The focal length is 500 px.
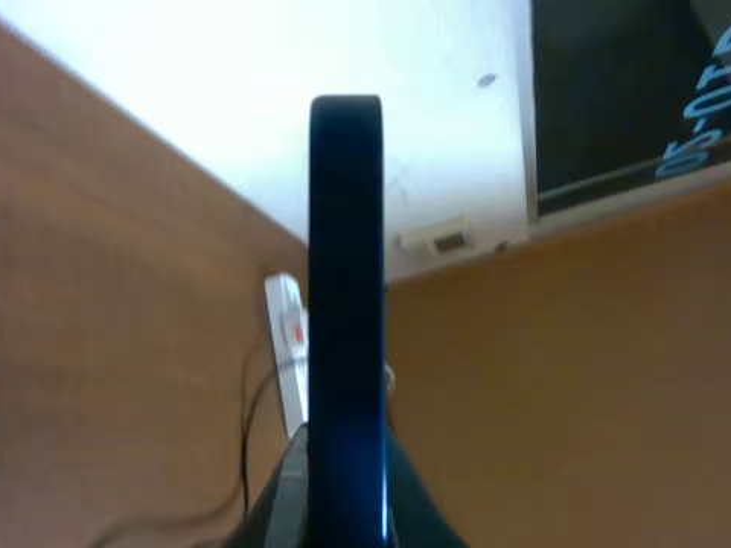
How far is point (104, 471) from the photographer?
0.33m

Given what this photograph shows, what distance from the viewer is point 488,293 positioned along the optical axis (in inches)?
40.38

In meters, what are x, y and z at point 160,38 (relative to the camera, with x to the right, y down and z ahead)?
(-0.167, -0.192, 0.396)

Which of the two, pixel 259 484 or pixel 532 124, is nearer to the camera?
pixel 259 484

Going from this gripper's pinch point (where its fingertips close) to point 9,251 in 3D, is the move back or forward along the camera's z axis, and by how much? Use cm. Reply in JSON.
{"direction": "forward", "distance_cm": 21.7}

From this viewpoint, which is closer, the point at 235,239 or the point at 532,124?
the point at 235,239

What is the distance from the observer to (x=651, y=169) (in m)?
0.92

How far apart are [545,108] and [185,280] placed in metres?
0.52

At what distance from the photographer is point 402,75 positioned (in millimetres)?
499

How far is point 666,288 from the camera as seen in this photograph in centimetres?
91.5

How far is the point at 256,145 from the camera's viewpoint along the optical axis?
1.820 ft

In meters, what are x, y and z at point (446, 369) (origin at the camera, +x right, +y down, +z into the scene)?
(0.166, 0.195, 1.020)

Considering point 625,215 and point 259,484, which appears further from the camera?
point 625,215

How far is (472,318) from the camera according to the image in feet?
3.36

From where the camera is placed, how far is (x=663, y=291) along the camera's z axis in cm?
91.6

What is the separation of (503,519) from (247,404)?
620mm

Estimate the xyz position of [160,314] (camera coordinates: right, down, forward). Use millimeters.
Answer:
(-182, 36, 433)

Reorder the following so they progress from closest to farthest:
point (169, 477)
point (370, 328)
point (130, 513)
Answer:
point (370, 328), point (130, 513), point (169, 477)

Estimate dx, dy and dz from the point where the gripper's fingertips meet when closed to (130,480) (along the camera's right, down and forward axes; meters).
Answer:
(-0.167, 0.116, 0.256)

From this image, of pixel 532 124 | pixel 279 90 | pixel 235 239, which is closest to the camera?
pixel 279 90

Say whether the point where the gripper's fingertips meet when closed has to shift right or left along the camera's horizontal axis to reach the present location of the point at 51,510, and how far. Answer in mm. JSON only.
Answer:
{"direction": "left", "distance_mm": 186}

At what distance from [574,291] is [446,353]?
27.8 cm

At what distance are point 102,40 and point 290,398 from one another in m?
0.41

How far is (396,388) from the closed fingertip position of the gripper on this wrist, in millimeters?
976

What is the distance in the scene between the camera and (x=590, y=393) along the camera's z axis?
0.91m

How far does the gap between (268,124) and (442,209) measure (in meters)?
0.37

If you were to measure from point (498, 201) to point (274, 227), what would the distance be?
375mm
